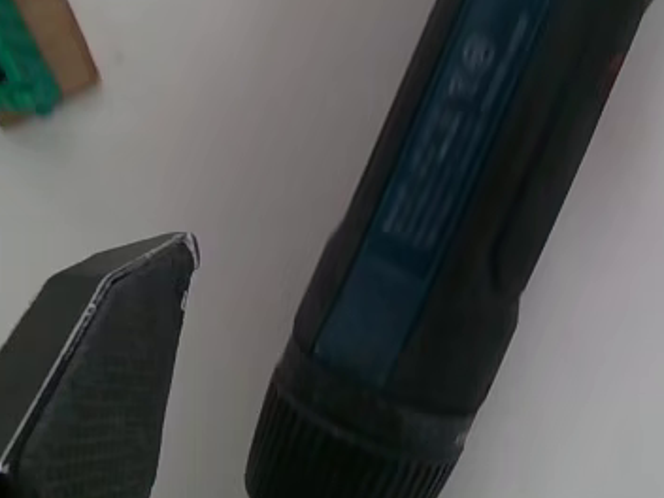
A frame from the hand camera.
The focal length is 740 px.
the depth at the dark screwdriver at (504, 146)? Answer in a sentence. -> From where the picture was taken, the dark screwdriver at (504, 146) is about 0.119 metres away.
How far apart, point to point, are the dark screwdriver at (504, 146) and the spot at (463, 189)? Answer in a sentence. -> The distance separating the dark screwdriver at (504, 146) and the spot at (463, 189) is roughly 0.010 metres.
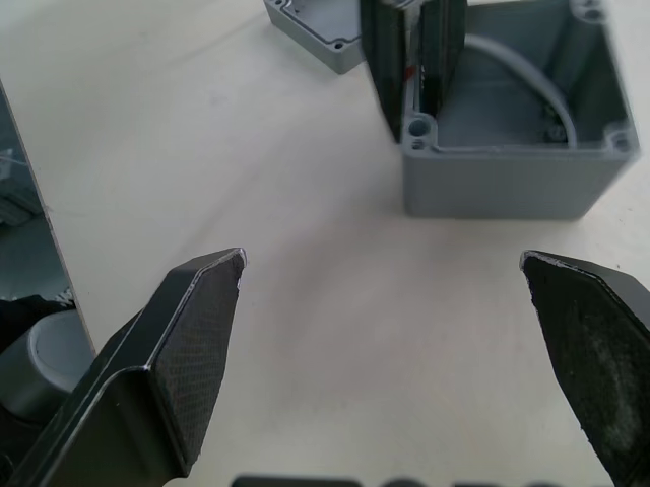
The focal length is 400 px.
the depth at the spot at (170, 246)? Answer in a sentence. -> From where the picture was taken, the spot at (170, 246) is about 0.191 metres away.
How far apart, point to point, are the spot at (202, 48) and the spot at (25, 365)? Answer in a sentence. -> The distance separating the spot at (202, 48) and the spot at (25, 365) is roughly 0.268 metres.
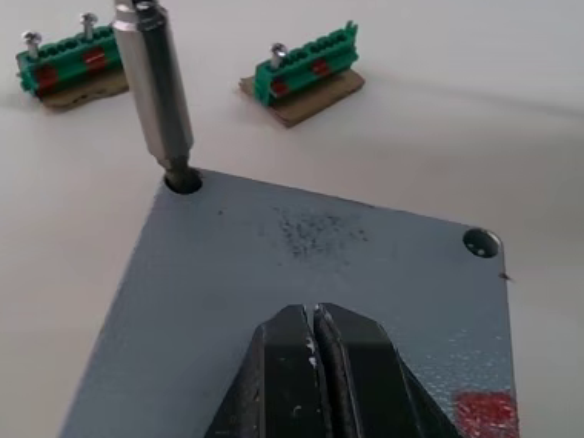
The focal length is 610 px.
the depth at the speckled grey lid at (374, 271)? Answer in a sentence. -> From where the picture was taken, the speckled grey lid at (374, 271) is about 0.115 metres away.
How far apart, point to point, are the speckled grey lid at (374, 271) and the spot at (426, 219)? Answer in a sentence. -> The distance separating the speckled grey lid at (374, 271) and the spot at (426, 219) is roughly 0.019 metres.
